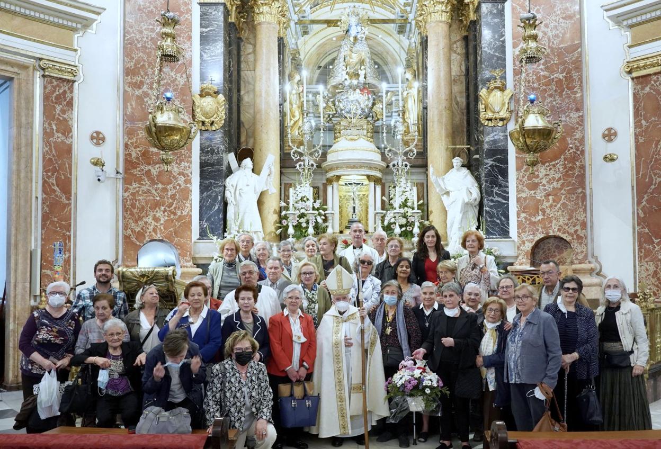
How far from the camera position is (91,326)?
6.00 metres

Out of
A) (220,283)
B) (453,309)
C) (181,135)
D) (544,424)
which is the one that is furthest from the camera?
(181,135)

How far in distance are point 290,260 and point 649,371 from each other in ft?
15.3

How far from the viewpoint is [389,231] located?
12672mm

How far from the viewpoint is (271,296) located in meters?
6.73

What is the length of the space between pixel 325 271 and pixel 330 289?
0.95 metres

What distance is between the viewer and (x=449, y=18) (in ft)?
44.0

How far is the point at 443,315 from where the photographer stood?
616 cm

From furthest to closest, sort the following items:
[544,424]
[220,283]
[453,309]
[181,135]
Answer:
[181,135], [220,283], [453,309], [544,424]

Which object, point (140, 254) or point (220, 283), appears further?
point (140, 254)

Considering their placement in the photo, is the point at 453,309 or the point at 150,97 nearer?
the point at 453,309

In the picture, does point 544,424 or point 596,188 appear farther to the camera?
point 596,188

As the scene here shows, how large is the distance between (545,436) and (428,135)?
30.5 ft

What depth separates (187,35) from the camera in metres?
12.0

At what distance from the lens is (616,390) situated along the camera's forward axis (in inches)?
240

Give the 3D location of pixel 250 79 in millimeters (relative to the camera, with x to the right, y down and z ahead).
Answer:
(-1681, -3065, 13828)

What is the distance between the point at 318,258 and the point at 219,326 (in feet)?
6.04

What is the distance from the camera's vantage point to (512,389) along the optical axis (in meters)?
5.55

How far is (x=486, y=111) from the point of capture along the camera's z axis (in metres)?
11.8

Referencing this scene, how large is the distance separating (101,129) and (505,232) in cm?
716

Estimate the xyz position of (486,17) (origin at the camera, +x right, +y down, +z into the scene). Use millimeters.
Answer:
(2859, -3791, 12023)

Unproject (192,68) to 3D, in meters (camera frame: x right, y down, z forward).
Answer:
(-2.52, -2.85, 11.97)

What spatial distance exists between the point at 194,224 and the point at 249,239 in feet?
13.3
